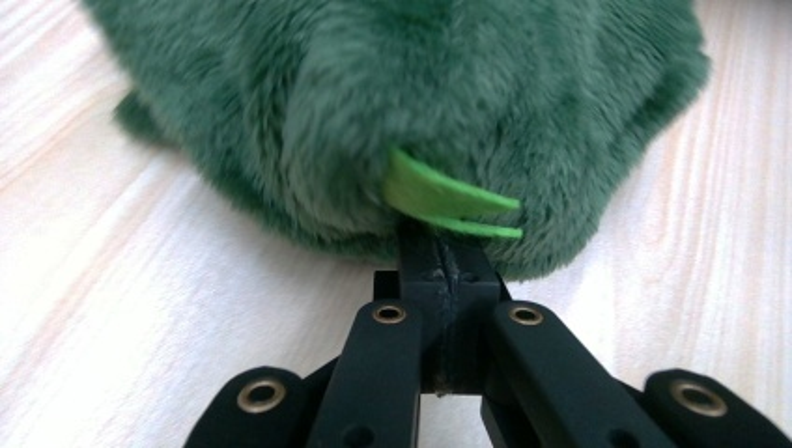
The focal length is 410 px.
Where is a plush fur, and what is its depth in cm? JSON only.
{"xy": [411, 103], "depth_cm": 8.6}
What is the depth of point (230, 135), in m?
0.089
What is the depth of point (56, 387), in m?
0.099
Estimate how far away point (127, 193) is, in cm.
12.1
